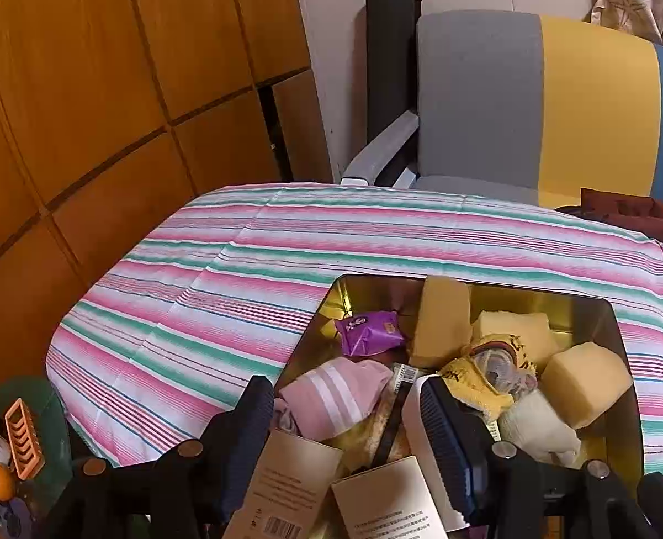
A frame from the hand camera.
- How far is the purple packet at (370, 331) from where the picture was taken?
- 292 millimeters
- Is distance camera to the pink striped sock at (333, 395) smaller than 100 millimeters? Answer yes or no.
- no
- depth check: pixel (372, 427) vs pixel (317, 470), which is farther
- pixel (372, 427)
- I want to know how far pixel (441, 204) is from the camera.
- 485 millimeters
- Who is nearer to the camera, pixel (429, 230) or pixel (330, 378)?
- pixel (330, 378)
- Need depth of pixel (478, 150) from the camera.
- 879 millimeters
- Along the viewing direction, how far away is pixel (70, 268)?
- 548 millimeters
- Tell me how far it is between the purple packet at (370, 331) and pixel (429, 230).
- 211 millimeters
